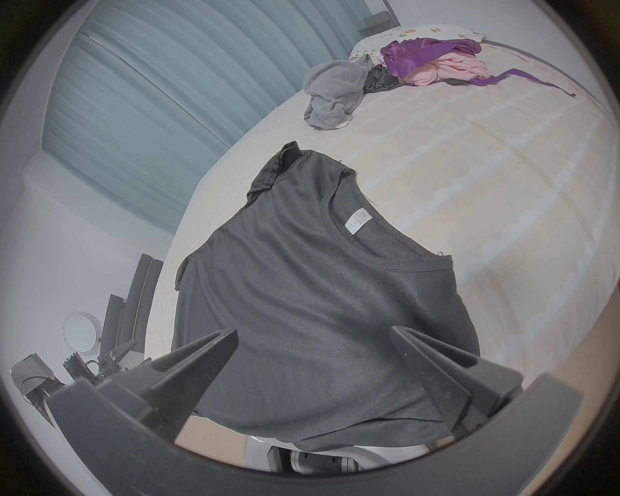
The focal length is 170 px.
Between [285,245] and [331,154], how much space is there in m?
0.190

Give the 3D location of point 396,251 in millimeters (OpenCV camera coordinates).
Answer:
(85, 3, 153)

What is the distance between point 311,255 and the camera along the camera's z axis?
0.206 m

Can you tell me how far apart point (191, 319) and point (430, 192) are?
0.491m

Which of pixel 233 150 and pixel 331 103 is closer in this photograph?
pixel 331 103

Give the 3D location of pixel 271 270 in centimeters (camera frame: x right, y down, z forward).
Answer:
(-5.4, 3.2, 23.5)

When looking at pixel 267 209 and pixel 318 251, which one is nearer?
pixel 318 251

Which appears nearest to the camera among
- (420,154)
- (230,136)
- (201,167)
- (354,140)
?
(420,154)

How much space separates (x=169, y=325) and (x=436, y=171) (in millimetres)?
724

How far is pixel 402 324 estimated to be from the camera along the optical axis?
4.82 inches

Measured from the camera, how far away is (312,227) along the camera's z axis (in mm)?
225

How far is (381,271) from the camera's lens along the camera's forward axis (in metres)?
0.153

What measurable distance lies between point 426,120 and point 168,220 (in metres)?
2.721

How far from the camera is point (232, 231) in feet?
1.178

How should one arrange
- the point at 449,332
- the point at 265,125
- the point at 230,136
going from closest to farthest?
the point at 449,332 < the point at 265,125 < the point at 230,136

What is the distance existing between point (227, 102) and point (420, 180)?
1.617m

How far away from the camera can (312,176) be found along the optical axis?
27.1 cm

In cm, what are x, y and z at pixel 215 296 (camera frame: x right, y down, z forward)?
(-18.1, 9.2, 29.0)

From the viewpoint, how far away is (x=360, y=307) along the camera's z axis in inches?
5.91

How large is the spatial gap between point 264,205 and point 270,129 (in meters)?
0.539

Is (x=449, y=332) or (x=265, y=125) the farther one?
(x=265, y=125)

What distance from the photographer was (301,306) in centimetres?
18.5

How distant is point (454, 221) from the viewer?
0.130m
